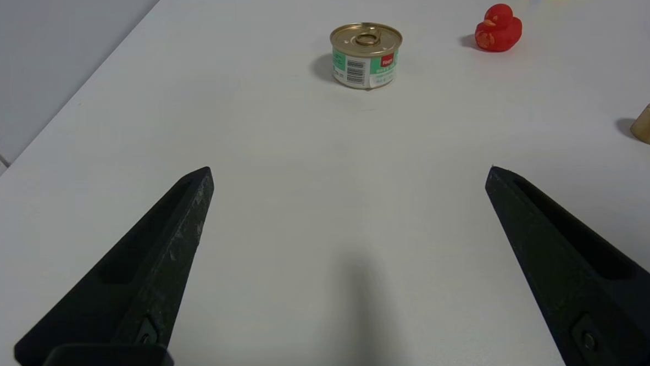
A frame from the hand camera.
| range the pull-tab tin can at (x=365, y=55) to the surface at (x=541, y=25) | 0.26 m |
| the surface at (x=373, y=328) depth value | 0.18 m |
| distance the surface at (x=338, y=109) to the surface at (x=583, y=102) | 0.22 m |
